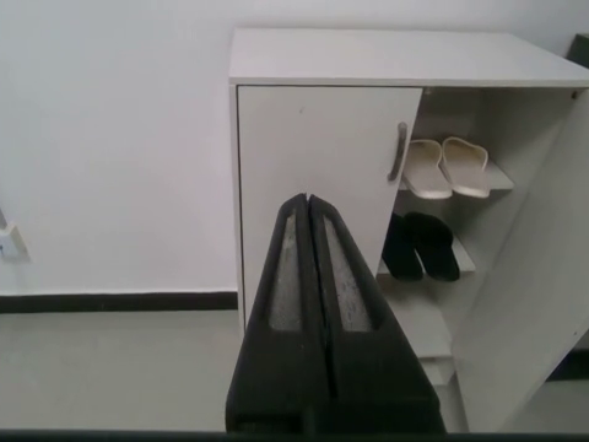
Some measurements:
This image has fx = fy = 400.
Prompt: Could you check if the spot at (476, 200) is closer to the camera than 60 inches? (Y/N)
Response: Y

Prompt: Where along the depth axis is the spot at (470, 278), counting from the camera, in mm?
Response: 861

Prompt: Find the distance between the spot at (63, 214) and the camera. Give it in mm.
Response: 895

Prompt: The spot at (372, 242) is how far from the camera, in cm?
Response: 67.7

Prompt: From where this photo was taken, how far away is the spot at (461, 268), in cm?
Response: 84.3

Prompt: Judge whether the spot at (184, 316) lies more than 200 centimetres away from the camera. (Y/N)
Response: N

